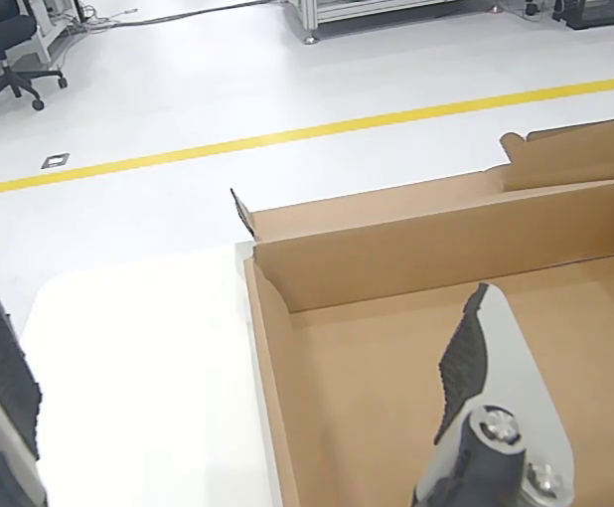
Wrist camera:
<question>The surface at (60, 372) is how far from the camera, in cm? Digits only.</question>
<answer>37.6</answer>
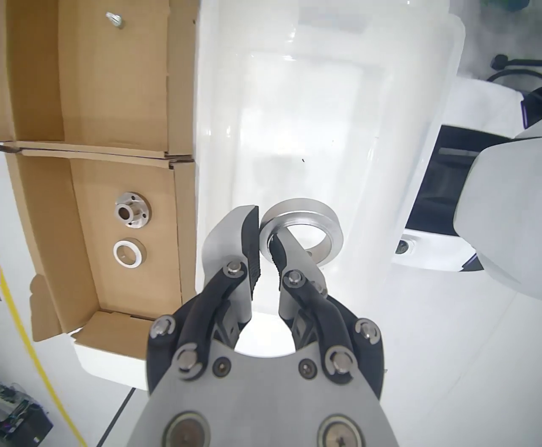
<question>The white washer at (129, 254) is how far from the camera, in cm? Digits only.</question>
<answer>33.5</answer>
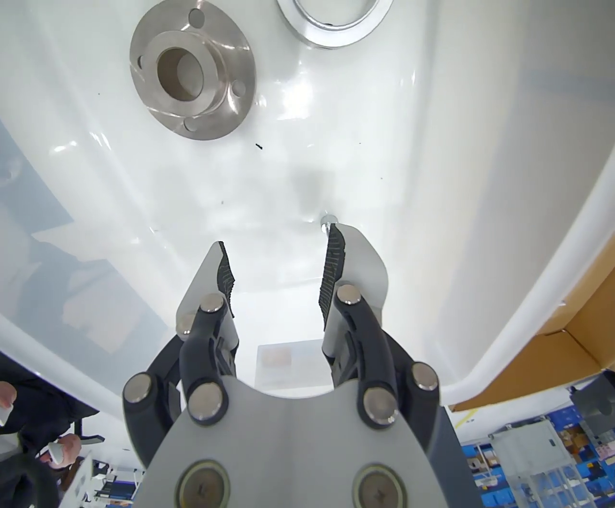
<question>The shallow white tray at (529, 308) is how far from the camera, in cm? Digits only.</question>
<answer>7.5</answer>
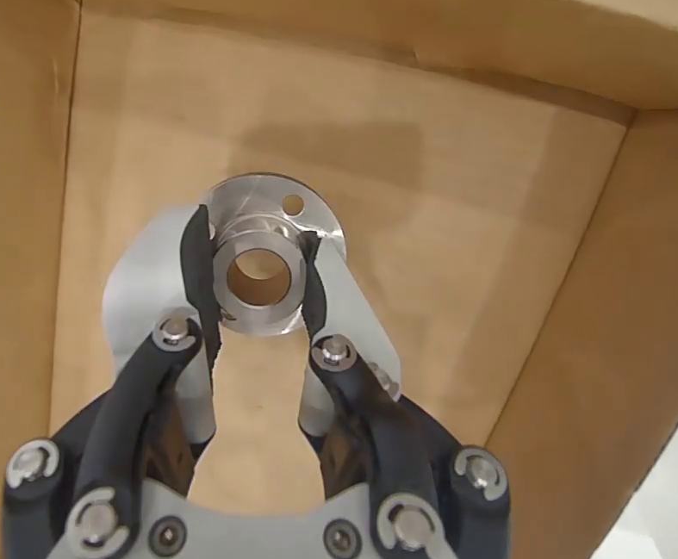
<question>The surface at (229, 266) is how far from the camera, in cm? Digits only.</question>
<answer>12.0</answer>
